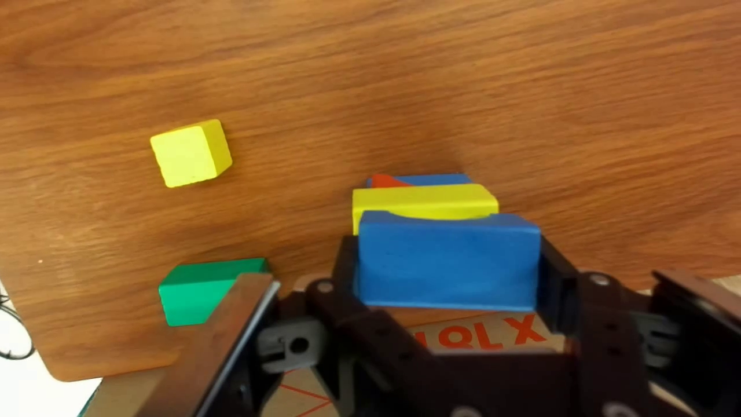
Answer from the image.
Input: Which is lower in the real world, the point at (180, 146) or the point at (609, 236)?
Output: the point at (609, 236)
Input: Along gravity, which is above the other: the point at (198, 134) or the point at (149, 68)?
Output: the point at (198, 134)
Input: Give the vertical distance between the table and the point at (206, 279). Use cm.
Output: roughly 2.9 cm
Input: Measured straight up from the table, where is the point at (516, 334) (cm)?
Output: roughly 1.7 cm
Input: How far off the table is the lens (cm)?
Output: roughly 25.8 cm
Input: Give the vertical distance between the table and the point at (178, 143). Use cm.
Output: roughly 3.4 cm
